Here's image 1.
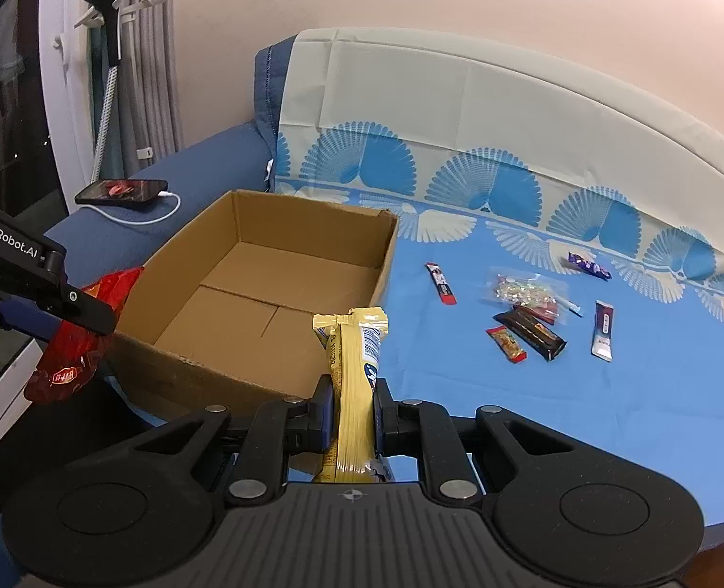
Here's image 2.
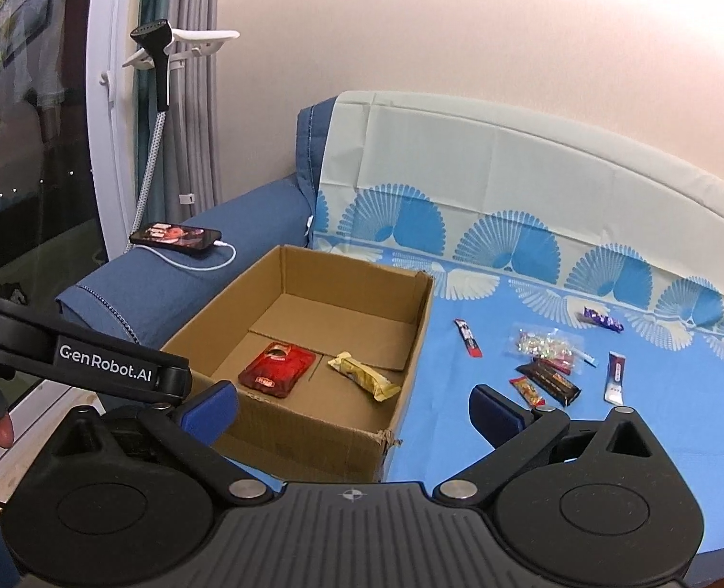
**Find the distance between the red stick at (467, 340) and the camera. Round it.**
~0.63 m

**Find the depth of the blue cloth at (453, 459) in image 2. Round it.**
~0.42 m

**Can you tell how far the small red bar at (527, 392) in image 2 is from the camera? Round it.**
~0.51 m

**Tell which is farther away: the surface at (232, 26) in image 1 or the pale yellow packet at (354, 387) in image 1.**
The surface at (232, 26) in image 1

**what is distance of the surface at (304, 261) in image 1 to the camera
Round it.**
~0.58 m

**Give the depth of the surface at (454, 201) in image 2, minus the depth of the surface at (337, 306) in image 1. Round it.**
0.29 m

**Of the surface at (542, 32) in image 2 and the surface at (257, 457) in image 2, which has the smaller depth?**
The surface at (257, 457) in image 2

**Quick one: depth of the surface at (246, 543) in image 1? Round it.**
~0.04 m

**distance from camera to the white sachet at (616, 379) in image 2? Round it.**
~0.53 m

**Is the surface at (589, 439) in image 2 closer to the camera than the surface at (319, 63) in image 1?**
Yep

